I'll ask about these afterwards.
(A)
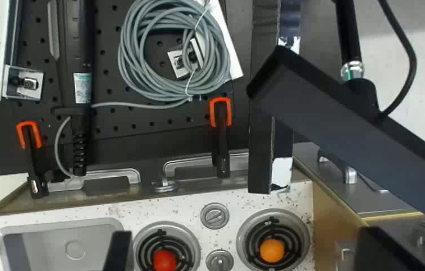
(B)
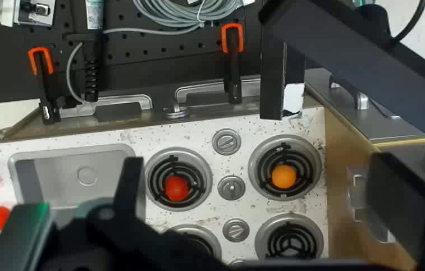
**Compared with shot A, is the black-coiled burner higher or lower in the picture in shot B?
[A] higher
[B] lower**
A

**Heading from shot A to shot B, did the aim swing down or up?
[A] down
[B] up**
A

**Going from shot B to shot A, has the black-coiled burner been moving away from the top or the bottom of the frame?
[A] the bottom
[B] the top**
B

